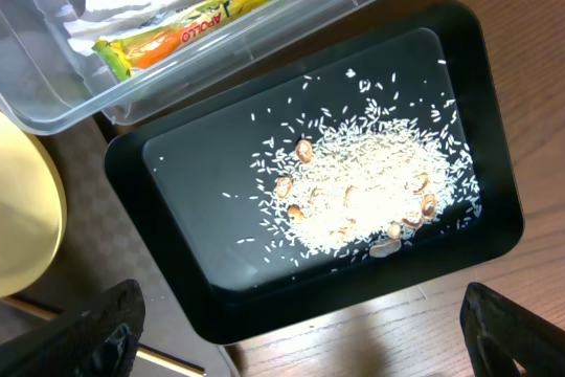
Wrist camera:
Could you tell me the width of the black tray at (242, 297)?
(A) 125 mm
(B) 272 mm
B
